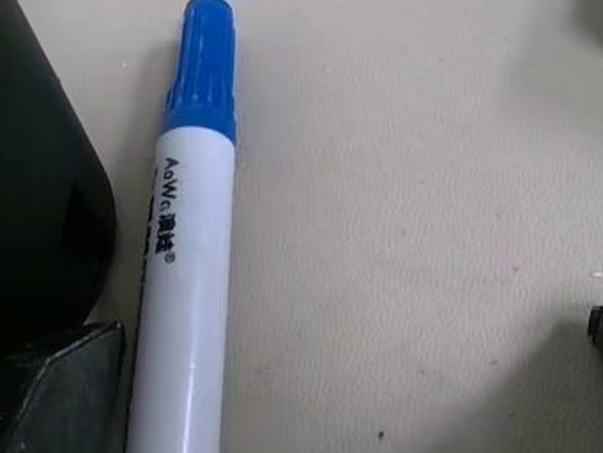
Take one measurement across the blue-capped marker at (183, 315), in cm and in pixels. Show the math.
True span ≈ 1.2 cm
Endpoints: (139, 310), (227, 320)
Span in pixels = √((227 − 139)² + (320 − 310)²) = 89 px
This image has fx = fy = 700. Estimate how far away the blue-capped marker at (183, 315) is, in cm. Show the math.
Depth = focal length × true span ÷ span in pixels = 700 × 1.2 ÷ 89 = 9.4 cm
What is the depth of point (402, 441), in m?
0.099
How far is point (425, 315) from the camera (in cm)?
10.7
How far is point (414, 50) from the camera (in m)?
0.128
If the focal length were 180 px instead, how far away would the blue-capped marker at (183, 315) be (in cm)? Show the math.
Depth = focal length × true span ÷ span in pixels = 180 × 1.2 ÷ 89 = 2.4 cm
